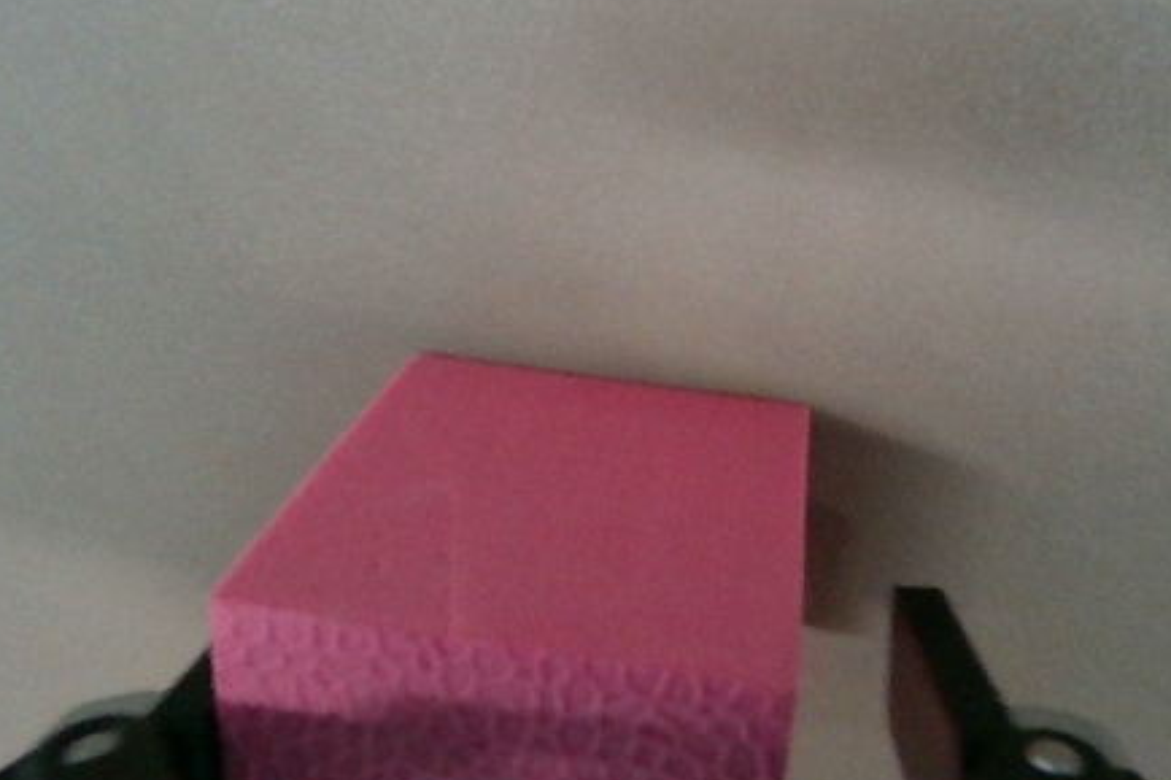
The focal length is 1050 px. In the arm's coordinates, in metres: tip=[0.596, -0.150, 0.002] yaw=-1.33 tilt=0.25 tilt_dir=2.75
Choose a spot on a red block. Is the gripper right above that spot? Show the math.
Red block: at (543, 646)
Going straight down, the gripper lands at: (614, 620)
Error right in the image ≈ 0.006 m (as if seen from straight overhead; perspective puts the point's pixel left of the landing spot)
Error up in the image ≈ 0.038 m (as if seen from straight overhead; perspective puts the point's pixel below the landing spot)
Image right, in the arm's axes = (cos(yaw), sin(yaw)) = (cos(-1.33), sin(-1.33)) = (0.238, -0.971)
Image up, in the arm's axes = (-sin(yaw), cos(yaw)) = (0.971, 0.238)
Move = error right × image right + error up × image up = 0.006 × (0.238, -0.971) + 0.038 × (0.971, 0.238) = (0.038, 0.003) m
New position = tip + move = (0.596, -0.150) + (0.038, 0.003) = (0.634, -0.147) m
Length of the move = √(0.038² + 0.003²) = 0.038 m
Lined up (within 0.02 m)? 0.038 ≥ 0.02, so no
